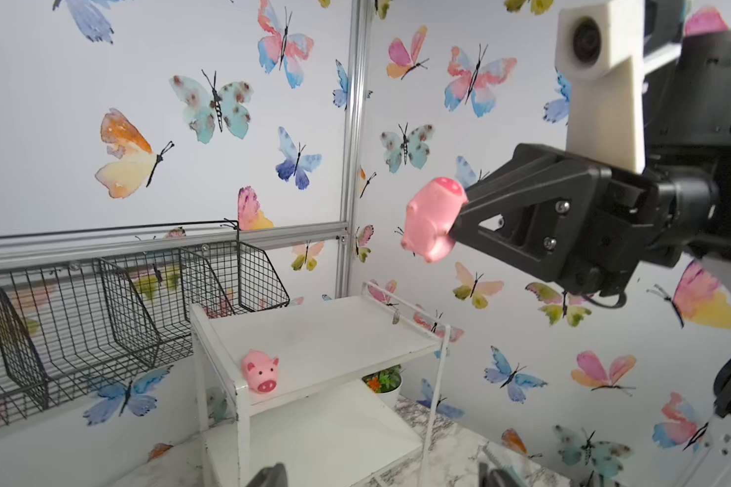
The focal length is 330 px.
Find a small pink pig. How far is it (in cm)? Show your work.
Location: (258, 367)
Edges: (257, 391), (260, 351)
Apparent size = sqrt((260 - 257)**2 + (391 - 351)**2) = 40 px
True size ~ 3.7 cm
Depth = focal length * true size / apparent size = 330 * 3.7 / 40 = 30.5 cm
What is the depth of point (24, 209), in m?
0.416
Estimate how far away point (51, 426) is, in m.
0.495
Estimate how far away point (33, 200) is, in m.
0.421
